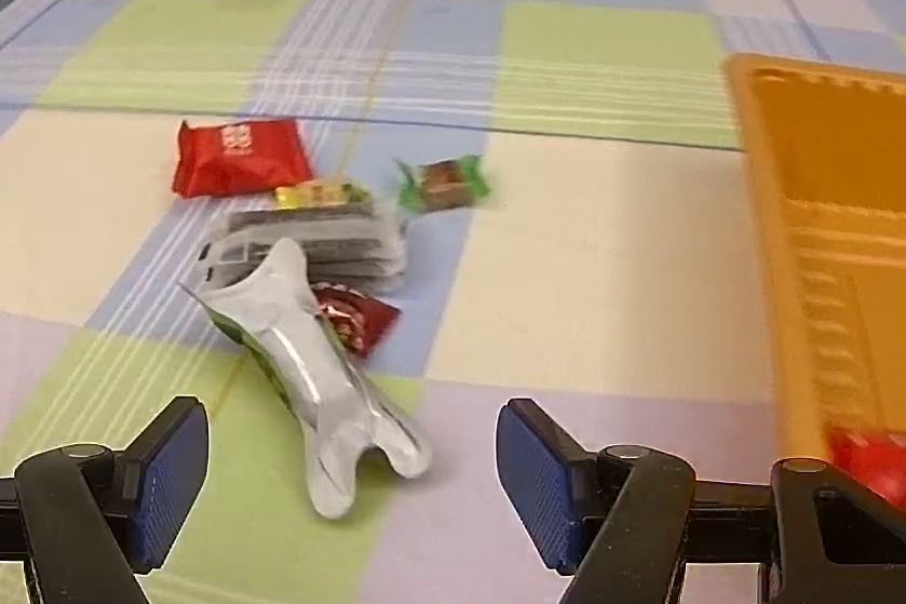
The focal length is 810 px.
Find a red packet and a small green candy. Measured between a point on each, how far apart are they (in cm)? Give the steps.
Red packet: pixel (237, 153), depth ≈ 39.3 cm
Small green candy: pixel (442, 183), depth ≈ 37.7 cm
Gap in the image plane ≈ 9.9 cm
Depth gap = 39.3 - 37.7 = 1.6 cm
Straight-line distance = √(gap in the image plane² + depth gap²) = √(9.9² + 1.6²) = 10.0 cm
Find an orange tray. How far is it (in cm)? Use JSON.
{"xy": [766, 165], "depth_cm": 27.8}
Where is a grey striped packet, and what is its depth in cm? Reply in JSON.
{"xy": [310, 236], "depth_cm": 33.9}
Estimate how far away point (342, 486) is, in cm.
25.1
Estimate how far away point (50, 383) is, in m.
0.314
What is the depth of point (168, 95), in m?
0.494
